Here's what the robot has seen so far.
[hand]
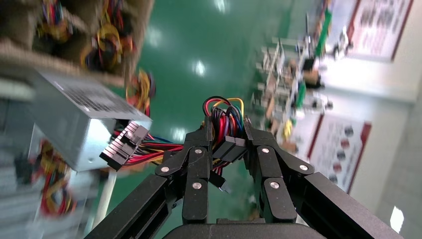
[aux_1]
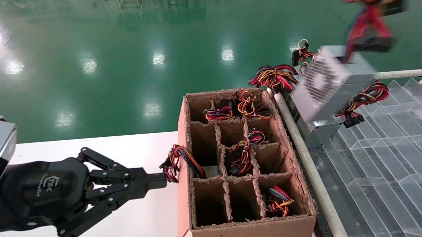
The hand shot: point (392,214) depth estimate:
668 centimeters
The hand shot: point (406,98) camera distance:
724 centimeters
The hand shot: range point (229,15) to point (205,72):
80 centimeters
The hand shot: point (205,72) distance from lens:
270 centimeters
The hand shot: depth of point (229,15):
276 centimeters
